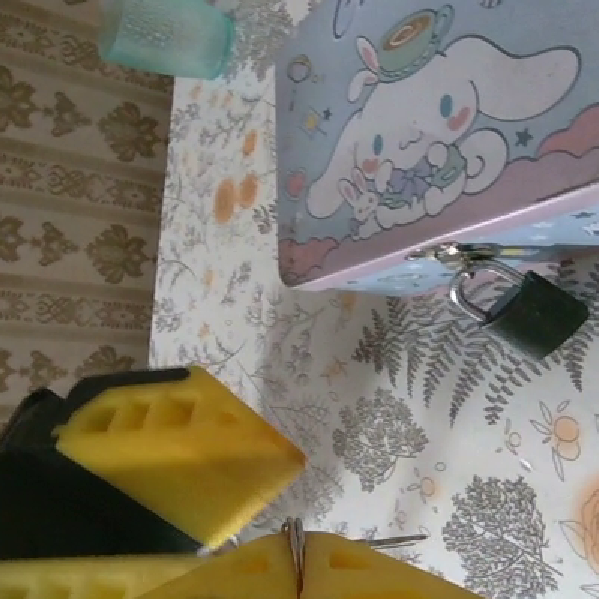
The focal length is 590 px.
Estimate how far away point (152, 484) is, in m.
0.14
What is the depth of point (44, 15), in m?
0.62
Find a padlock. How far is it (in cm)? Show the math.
Location: (535, 316)
Edge pixels: (497, 337), (535, 273)
Apparent size = √((535 − 497)² + (337 − 273)²) = 74 px
Actual size ≈ 2.9 cm
Distance from the camera = focal length × actual size / apparent size = 590 × 2.9 / 74 = 23.1 cm
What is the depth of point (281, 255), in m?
0.28
